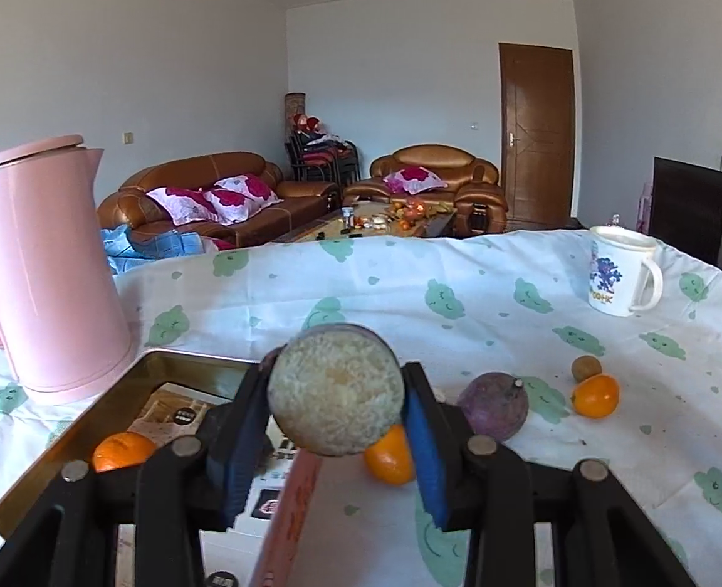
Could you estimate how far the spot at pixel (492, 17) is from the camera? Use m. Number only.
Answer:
3.317
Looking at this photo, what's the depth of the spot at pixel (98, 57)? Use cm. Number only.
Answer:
185.5
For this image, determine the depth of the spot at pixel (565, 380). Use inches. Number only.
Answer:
11.9
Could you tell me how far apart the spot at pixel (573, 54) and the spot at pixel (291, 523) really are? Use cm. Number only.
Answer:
480.6
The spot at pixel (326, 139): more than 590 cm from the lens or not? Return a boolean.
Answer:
false
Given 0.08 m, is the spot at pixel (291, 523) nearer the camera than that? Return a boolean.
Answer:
false
